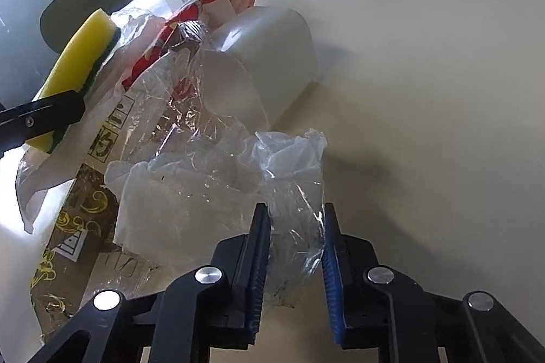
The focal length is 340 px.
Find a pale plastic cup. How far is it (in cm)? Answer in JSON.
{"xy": [260, 58], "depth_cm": 17.9}
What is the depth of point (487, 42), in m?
0.222
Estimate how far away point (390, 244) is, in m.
0.140
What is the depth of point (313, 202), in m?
0.122
